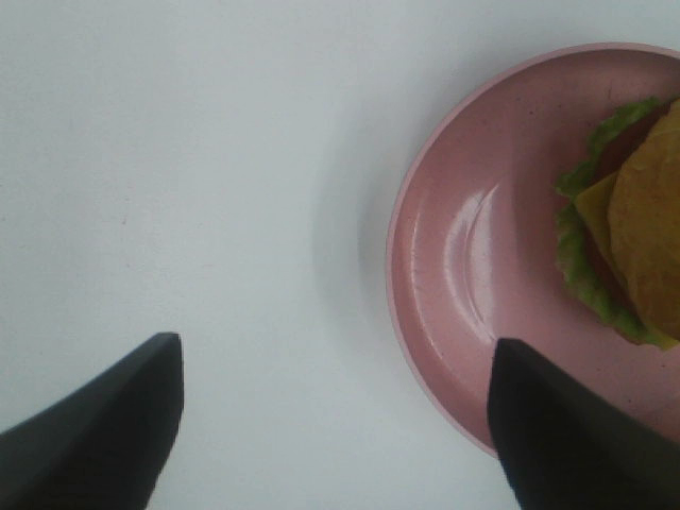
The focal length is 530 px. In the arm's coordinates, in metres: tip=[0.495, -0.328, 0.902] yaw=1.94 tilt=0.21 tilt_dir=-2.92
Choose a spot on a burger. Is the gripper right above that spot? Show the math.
Burger: at (638, 223)
Going straight down, the gripper lands at: (324, 253)
Gap right in the image ≈ 0.110 m
Gap up in the image ≈ 0.025 m
Image right, in the arm's axes = (cos(yaw), sin(yaw)) = (cos(1.94), sin(1.94)) = (-0.361, 0.933)
Image up, in the arm's axes = (-sin(yaw), cos(yaw)) = (-0.933, -0.361)
Move = gap right × image right + gap up × image up = 0.110 × (-0.361, 0.933) + 0.025 × (-0.933, -0.361) = (-0.063, 0.094) m
Target = tip + move = (0.495, -0.328) + (-0.063, 0.094) = (0.432, -0.234) m
Length of the move = √((-0.063)² + 0.094²) = 0.113 m
Lined up (within 0.02 m)? 0.113 ≥ 0.02, so no
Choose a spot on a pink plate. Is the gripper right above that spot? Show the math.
Pink plate: at (468, 244)
Going straight down, the gripper lands at: (324, 253)
Gap right in the image ≈ 0.071 m
Gap up in the image ≈ 0.005 m
Image right, in the arm's axes = (cos(yaw), sin(yaw)) = (cos(1.94), sin(1.94)) = (-0.361, 0.933)
Image up, in the arm's axes = (-sin(yaw), cos(yaw)) = (-0.933, -0.361)
Move = gap right × image right + gap up × image up = 0.071 × (-0.361, 0.933) + 0.005 × (-0.933, -0.361) = (-0.030, 0.064) m
Target = tip + move = (0.495, -0.328) + (-0.030, 0.064) = (0.465, -0.264) m
Length of the move = √((-0.030)² + 0.064²) = 0.071 m
Lined up (within 0.02 m)? 0.071 ≥ 0.02, so no
